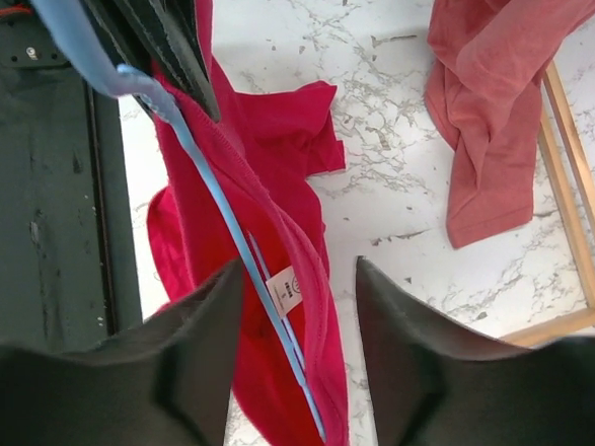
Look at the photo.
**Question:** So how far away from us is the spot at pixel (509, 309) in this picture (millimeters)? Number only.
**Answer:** 475

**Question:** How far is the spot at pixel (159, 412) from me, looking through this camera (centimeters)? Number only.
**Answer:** 6.4

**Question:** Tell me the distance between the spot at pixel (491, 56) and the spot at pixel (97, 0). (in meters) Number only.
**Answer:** 0.266

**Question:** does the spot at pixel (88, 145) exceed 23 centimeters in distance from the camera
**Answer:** yes

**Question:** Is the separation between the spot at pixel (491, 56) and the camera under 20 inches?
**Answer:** yes

